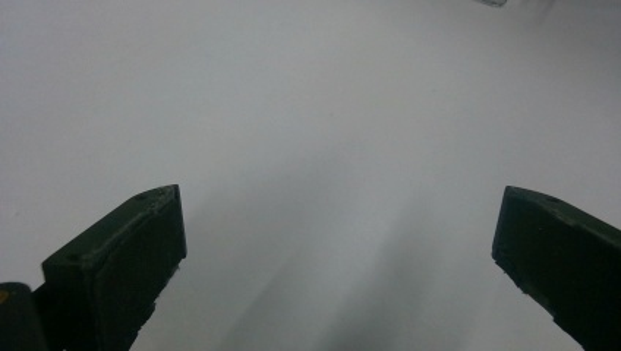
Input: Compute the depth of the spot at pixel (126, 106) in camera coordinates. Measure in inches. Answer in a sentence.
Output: The z-distance from the camera to the spot at pixel (126, 106) is 7.7 inches.
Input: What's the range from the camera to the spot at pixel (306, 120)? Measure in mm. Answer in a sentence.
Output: The spot at pixel (306, 120) appears at a camera distance of 194 millimeters.
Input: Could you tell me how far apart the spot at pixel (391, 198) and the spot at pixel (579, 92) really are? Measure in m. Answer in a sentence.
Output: Measured point to point, the spot at pixel (391, 198) and the spot at pixel (579, 92) are 0.171 meters apart.
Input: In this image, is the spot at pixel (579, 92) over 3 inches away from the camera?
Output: Yes
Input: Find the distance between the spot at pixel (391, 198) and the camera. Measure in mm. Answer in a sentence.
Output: The z-distance from the camera to the spot at pixel (391, 198) is 166 millimeters.
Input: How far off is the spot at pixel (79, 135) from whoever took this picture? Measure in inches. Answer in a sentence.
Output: The estimated depth of the spot at pixel (79, 135) from the camera is 7.1 inches.
